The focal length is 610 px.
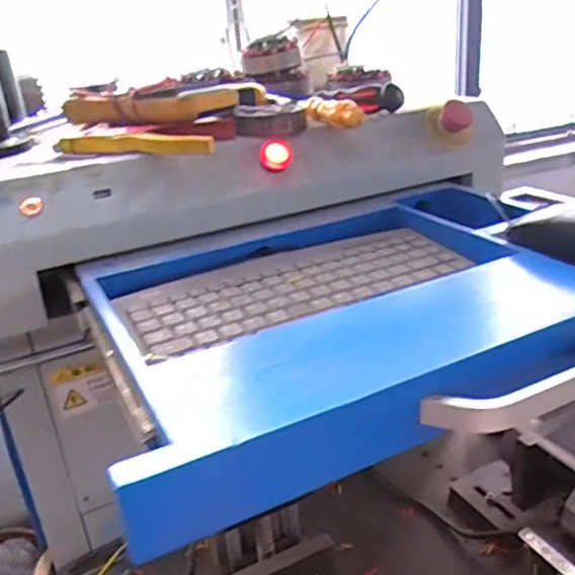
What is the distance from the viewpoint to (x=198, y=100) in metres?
0.594

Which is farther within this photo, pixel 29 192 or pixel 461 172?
pixel 461 172

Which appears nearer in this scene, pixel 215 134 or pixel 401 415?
pixel 401 415

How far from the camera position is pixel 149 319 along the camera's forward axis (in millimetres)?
467

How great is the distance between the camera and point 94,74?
1.188 meters

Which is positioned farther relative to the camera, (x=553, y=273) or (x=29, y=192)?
(x=29, y=192)

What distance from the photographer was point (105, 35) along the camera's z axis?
114.6cm

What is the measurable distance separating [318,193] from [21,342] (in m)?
0.326

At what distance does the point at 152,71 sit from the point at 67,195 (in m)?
0.740

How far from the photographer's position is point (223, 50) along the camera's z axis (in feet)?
3.740

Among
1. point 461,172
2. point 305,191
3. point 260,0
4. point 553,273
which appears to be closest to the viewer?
point 553,273

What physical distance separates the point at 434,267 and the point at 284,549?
293mm

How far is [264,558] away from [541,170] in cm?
151.0

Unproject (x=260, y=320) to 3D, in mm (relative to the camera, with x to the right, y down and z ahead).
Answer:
(-20, 25, 456)

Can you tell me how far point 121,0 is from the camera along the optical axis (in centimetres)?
110.4

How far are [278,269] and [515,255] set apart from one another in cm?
19.7

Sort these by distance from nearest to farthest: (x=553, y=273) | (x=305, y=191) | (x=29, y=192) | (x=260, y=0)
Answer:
(x=553, y=273) → (x=29, y=192) → (x=305, y=191) → (x=260, y=0)

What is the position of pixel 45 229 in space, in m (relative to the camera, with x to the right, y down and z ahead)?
(-0.205, -0.049, 0.515)

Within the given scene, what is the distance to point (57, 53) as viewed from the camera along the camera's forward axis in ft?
3.844

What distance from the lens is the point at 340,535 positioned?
705mm

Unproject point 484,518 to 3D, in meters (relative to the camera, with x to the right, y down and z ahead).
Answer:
(0.225, 0.264, 0.695)

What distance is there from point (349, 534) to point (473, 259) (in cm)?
36.3

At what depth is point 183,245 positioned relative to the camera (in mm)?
561
